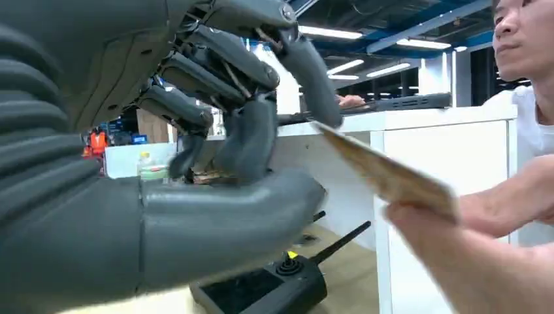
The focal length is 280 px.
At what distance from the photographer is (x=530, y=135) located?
1.749ft

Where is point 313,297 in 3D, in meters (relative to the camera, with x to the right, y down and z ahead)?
(0.043, 0.163, 0.333)

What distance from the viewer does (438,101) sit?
0.835 feet

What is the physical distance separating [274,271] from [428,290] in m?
0.179

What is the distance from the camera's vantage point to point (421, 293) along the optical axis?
258 millimetres

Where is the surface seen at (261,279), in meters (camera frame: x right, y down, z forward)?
(-0.019, 0.151, 0.356)

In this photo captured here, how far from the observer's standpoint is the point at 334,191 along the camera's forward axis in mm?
592

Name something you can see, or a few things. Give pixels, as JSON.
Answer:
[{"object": "card", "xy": [385, 173]}]

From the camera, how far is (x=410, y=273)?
0.255 m

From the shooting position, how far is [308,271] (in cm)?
35.1

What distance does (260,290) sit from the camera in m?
0.337

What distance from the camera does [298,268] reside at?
36.0cm

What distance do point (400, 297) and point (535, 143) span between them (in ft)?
1.611
